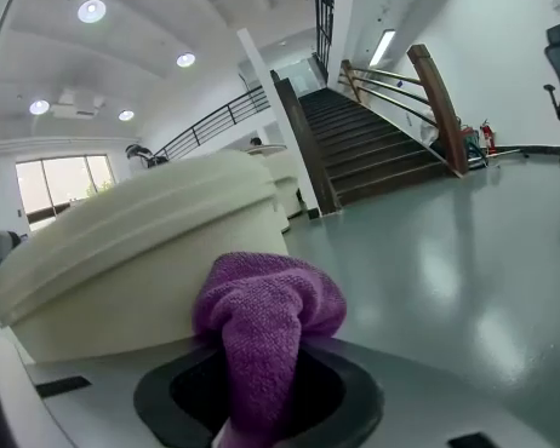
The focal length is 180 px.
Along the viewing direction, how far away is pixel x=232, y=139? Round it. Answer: 551 cm.
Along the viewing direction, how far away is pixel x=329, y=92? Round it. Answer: 422 cm.
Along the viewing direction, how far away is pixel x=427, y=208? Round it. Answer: 95 cm.
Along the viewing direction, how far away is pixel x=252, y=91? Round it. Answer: 510 cm.
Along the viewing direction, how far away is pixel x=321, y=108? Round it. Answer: 362 cm.
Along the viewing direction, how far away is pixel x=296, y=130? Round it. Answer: 155 cm.
